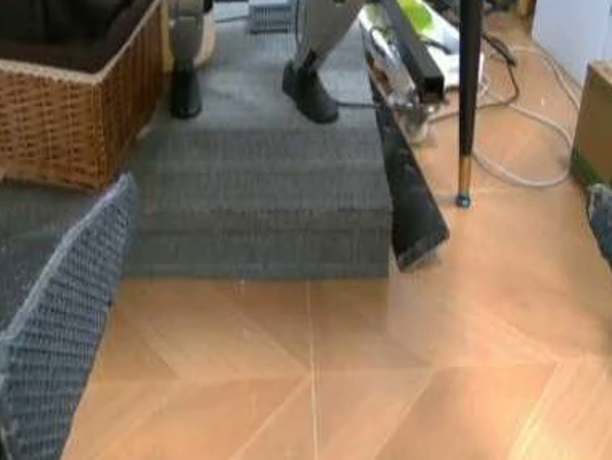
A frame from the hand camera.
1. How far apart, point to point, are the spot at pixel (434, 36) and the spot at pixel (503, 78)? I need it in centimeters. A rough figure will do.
25 cm
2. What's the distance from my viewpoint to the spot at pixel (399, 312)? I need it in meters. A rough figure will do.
0.97 m
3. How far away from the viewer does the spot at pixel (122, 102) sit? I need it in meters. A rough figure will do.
1.06 m
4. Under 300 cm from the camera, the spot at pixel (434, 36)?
yes
